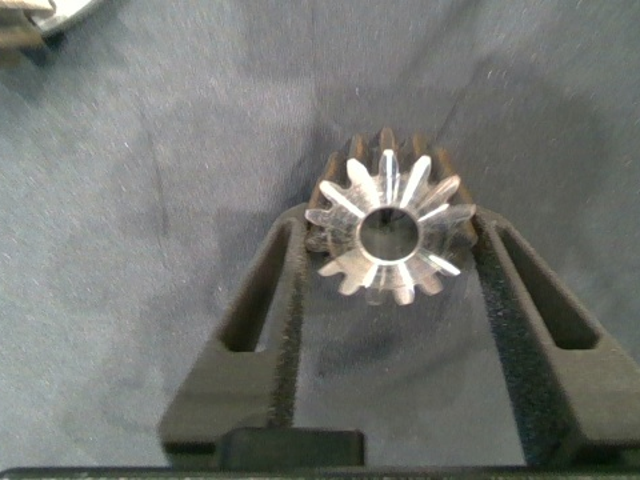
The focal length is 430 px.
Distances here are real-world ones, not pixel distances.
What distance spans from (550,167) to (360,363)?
0.092m

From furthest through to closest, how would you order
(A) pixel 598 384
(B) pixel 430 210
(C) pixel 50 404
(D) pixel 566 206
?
1. (C) pixel 50 404
2. (D) pixel 566 206
3. (B) pixel 430 210
4. (A) pixel 598 384

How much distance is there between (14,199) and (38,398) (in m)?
0.091

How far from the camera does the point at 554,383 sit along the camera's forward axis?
68mm

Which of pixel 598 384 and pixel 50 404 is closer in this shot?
pixel 598 384

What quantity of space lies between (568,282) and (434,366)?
55 millimetres

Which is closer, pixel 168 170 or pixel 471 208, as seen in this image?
pixel 471 208

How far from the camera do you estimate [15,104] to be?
13.0 centimetres

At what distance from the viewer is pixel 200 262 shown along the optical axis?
14.7 centimetres

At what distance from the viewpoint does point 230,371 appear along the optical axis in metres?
0.073

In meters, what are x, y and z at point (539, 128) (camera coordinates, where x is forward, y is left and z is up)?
(0.114, -0.060, 0.030)

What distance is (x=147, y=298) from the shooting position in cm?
15.6

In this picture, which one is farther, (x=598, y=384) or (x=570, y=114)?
(x=570, y=114)

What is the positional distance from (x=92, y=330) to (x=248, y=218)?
7.9cm

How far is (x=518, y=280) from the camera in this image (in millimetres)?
86

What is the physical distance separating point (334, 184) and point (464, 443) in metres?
0.130

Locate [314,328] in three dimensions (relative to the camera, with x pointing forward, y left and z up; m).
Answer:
(0.153, 0.002, -0.031)

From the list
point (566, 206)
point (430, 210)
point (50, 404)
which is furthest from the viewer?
point (50, 404)

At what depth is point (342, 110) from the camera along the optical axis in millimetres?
119

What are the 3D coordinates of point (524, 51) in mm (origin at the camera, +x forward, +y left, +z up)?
(106, -52, 48)

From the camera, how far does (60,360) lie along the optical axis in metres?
0.175

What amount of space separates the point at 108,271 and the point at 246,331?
0.089 meters

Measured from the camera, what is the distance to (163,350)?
0.545ft
